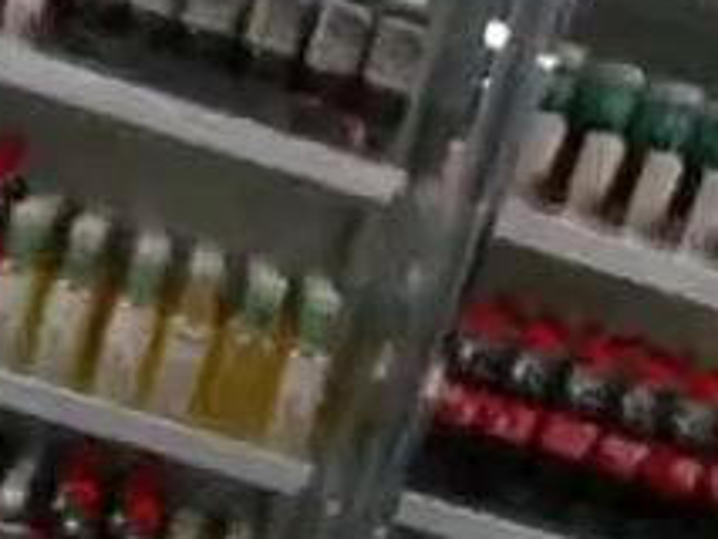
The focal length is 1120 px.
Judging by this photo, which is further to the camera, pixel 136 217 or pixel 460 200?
pixel 136 217

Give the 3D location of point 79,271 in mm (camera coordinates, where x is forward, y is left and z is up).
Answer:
(1301, 334, -1)

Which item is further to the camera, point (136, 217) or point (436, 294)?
point (136, 217)

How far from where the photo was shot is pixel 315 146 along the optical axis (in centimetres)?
131.9

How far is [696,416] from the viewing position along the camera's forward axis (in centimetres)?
143.9

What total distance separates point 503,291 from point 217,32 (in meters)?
0.56

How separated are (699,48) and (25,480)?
1.06 metres

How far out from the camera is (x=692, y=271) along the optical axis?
1410 mm

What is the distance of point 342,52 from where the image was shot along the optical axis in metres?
1.37

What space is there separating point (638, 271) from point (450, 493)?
0.35 meters

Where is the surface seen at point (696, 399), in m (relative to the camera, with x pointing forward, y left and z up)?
(1.448, -0.407, -0.165)

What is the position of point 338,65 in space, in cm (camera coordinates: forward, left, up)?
(136.8, 3.1, 23.8)

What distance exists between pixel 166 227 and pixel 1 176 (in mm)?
298

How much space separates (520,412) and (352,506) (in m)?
0.26

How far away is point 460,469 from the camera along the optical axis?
1406 millimetres

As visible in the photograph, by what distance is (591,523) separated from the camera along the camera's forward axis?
1.43 meters

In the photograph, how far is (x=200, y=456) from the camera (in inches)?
51.22

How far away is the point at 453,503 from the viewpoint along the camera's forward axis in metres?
1.35

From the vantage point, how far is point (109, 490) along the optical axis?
1380 mm

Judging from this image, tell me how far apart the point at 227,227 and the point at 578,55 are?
1.657 ft

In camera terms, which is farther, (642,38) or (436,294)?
(642,38)
